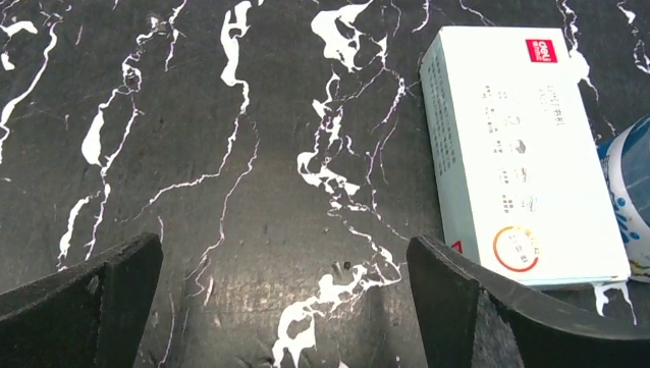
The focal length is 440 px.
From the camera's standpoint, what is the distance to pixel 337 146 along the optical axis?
0.208 meters

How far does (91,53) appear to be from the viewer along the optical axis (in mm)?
214

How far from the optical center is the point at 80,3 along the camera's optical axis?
0.225 metres

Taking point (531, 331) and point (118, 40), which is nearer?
point (531, 331)

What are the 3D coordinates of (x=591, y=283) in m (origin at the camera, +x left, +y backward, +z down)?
(-0.102, -0.172, 0.038)

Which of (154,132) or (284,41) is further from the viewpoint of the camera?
(284,41)

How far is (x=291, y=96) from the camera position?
21.5 centimetres

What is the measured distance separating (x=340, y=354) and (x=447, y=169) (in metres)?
0.089

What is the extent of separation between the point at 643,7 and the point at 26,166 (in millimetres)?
332

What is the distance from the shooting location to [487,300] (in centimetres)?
8.8

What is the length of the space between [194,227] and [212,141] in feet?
0.137

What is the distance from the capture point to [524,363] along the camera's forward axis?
0.242 ft

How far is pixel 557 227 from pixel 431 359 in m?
0.080

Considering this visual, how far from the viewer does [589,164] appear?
179 mm

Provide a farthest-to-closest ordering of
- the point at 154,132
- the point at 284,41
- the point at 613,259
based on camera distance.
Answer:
the point at 284,41 > the point at 154,132 > the point at 613,259

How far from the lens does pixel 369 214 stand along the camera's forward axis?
0.197m

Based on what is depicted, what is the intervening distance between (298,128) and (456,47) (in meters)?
0.079

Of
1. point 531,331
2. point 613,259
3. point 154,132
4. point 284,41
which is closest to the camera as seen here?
point 531,331

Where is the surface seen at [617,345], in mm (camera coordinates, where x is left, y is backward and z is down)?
(-34, -52, 19)

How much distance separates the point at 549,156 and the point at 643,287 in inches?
3.05

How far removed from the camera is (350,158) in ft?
0.676

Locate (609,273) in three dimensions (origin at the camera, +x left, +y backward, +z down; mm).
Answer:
(-104, -165, 33)

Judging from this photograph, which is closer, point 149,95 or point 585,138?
point 585,138
